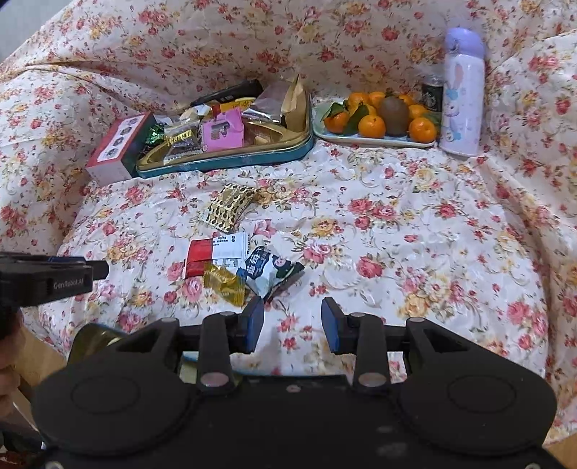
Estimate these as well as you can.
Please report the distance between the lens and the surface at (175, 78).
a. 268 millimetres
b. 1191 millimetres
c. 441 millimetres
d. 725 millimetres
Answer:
c
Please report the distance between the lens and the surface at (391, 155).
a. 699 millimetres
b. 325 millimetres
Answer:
b
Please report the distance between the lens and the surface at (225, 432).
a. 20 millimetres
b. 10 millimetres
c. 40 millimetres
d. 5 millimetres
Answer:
c
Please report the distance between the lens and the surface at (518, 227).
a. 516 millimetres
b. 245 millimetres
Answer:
b
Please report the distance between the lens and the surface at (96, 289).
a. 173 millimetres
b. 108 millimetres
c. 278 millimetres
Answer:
c
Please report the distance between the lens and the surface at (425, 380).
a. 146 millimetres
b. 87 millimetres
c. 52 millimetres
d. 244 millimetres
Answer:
c
